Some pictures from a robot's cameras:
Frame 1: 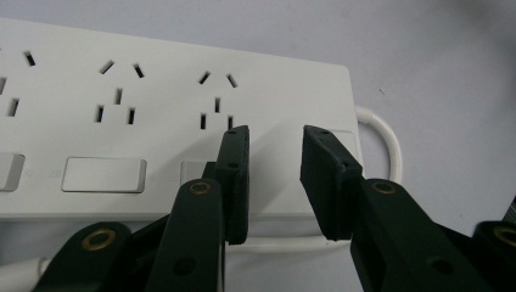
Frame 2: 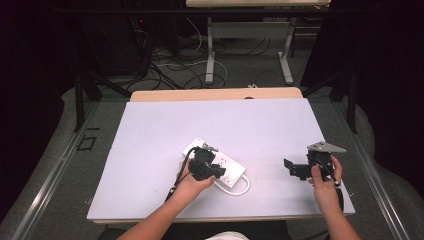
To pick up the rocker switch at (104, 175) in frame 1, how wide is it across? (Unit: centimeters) Somewhere near 1.3 cm.
